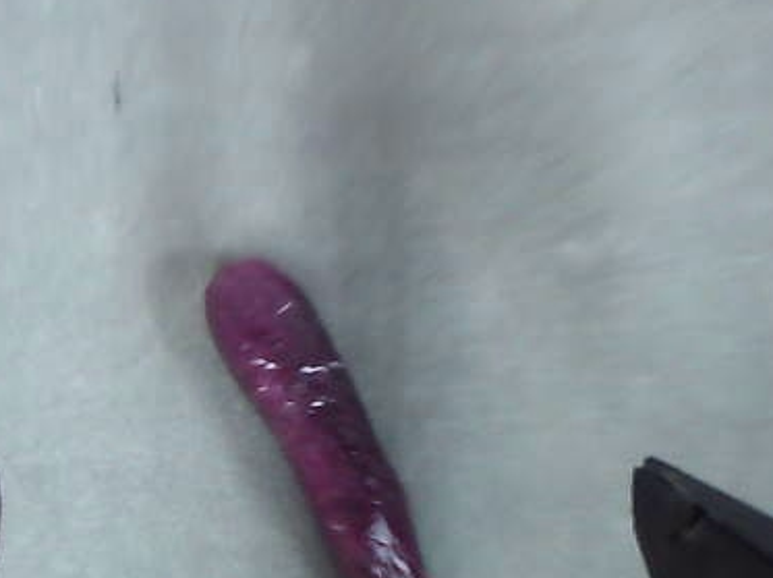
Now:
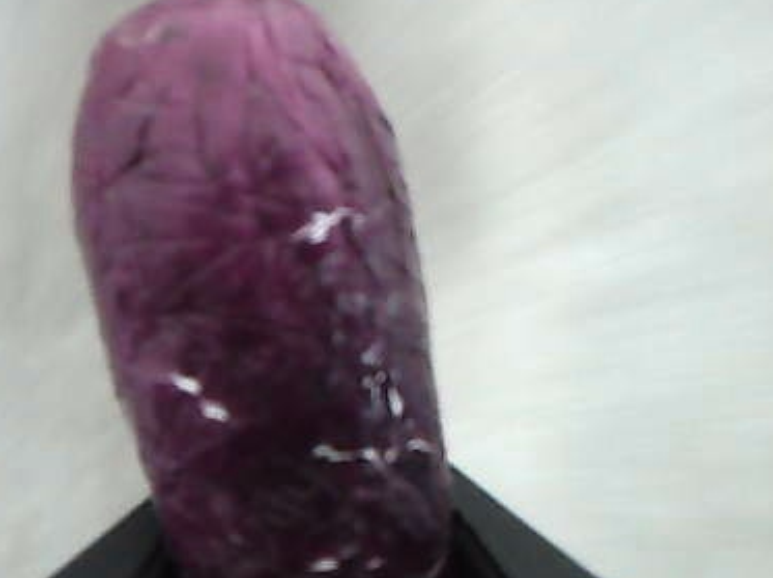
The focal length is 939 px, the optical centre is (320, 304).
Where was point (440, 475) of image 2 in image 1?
on the gripper
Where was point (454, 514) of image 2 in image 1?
on the gripper
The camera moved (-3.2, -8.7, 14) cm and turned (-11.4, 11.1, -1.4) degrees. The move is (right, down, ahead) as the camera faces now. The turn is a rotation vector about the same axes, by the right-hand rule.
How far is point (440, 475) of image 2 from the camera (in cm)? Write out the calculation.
Match in image 1: it moves with the camera, so can't triangulate
Estimated depth ~ 10.1 cm
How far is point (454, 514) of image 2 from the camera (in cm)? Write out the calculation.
Match in image 1: it moves with the camera, so can't triangulate
Estimated depth ~ 11.1 cm
